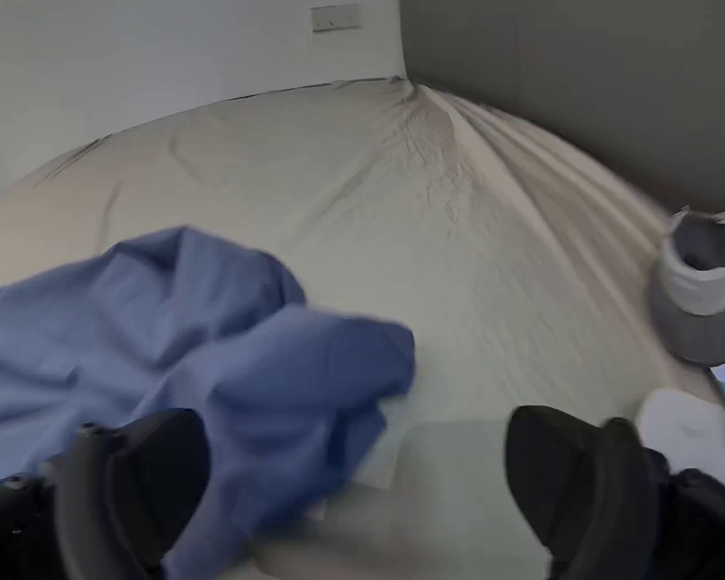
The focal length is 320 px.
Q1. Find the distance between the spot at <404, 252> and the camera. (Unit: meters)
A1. about 0.255 m

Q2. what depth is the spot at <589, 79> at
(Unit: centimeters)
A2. about 31.0 cm

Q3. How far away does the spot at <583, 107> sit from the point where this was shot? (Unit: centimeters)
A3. about 34.4 cm

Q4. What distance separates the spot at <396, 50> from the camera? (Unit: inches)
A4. about 38.7 in

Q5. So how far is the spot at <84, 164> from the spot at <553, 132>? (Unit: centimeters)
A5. about 118.7 cm

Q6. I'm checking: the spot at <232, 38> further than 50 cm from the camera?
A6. yes

